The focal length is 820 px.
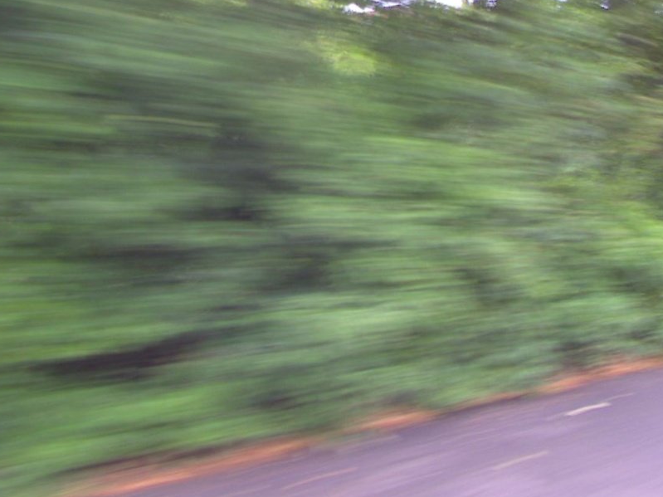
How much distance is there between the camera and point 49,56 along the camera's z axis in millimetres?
3303

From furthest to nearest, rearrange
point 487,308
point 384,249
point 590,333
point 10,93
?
1. point 590,333
2. point 487,308
3. point 384,249
4. point 10,93

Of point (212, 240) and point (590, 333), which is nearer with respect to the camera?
point (212, 240)

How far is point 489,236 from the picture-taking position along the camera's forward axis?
4923 mm

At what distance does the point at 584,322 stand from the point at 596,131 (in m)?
1.74

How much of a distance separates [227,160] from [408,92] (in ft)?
4.62

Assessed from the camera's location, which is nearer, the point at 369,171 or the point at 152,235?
the point at 152,235

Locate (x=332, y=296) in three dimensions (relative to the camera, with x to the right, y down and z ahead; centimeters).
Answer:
(0, 25, 445)

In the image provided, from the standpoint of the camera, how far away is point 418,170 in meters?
4.77

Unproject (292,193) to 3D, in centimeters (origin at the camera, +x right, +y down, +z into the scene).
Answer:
(-21, -27, 424)

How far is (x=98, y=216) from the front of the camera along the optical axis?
3496 mm

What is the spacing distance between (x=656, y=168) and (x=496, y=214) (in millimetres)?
8014

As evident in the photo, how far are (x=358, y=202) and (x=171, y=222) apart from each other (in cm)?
114

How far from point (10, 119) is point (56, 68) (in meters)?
0.35

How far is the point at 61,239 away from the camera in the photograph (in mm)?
3665

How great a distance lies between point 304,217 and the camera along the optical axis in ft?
14.0

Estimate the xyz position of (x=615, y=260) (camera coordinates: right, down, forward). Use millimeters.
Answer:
(2216, 78, 6530)

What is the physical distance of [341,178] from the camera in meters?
4.33

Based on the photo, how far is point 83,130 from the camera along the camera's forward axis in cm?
346

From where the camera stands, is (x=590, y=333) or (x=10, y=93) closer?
(x=10, y=93)

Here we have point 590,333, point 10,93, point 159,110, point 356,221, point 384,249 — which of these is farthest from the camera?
point 590,333

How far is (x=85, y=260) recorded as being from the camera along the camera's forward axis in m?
3.98

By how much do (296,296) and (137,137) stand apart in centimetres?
122
